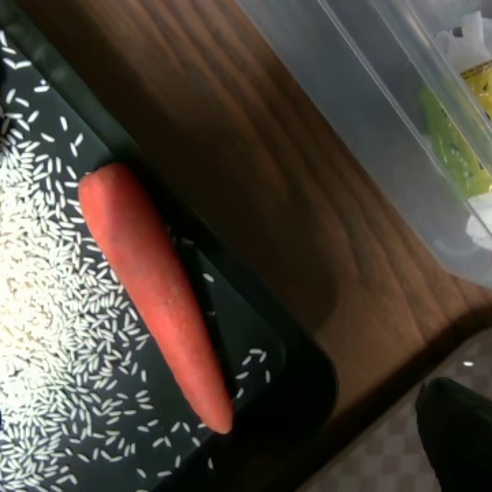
- Fingertips to the orange carrot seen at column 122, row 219, what's the distance? A rough figure will do. Don't use digits.
- four inches
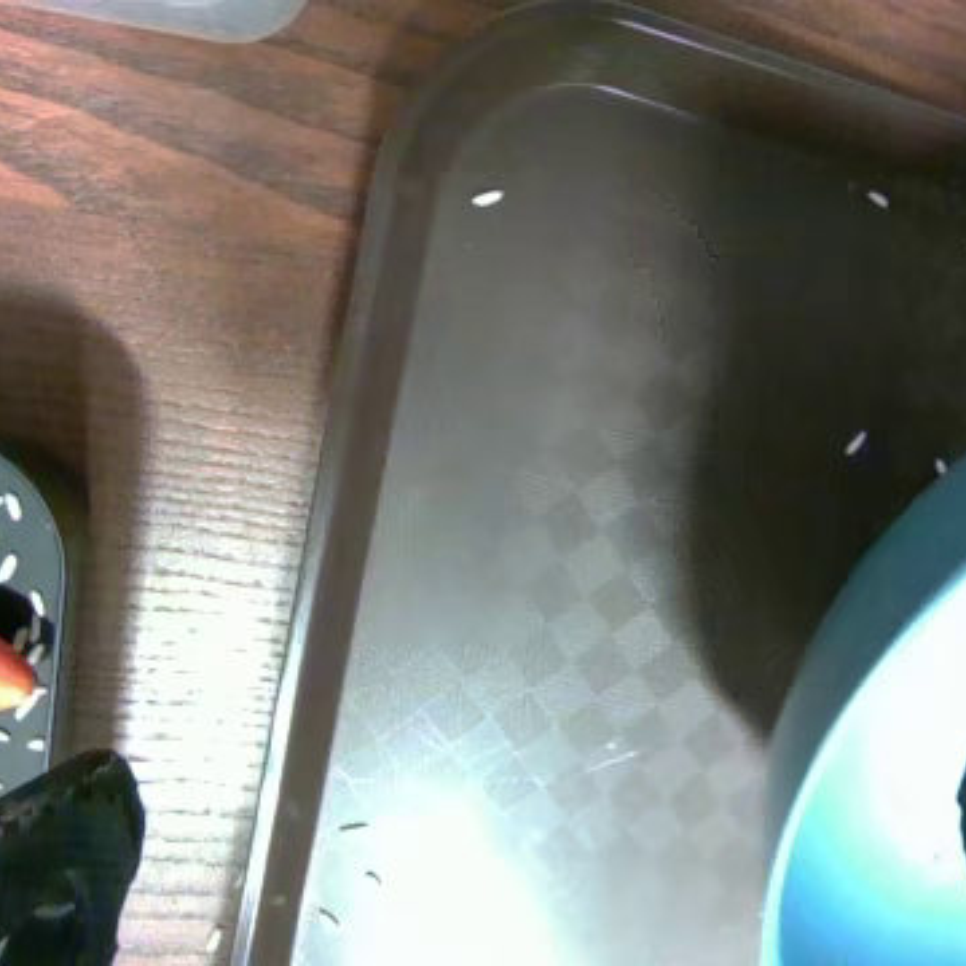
- Fingertips to the brown tray seen at column 682, row 352, what's the distance? A rough figure will do. Don't use digits.
- six inches
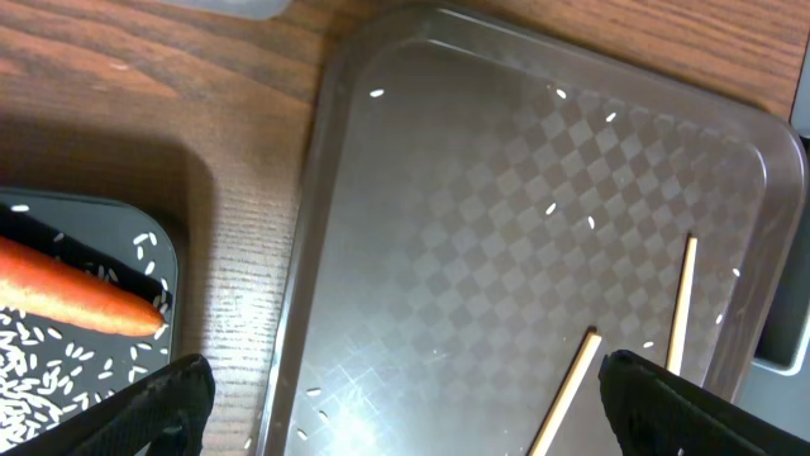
- Fingertips to the carrot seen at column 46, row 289, what's the distance? A rough figure will do. Don't use digits.
- six inches
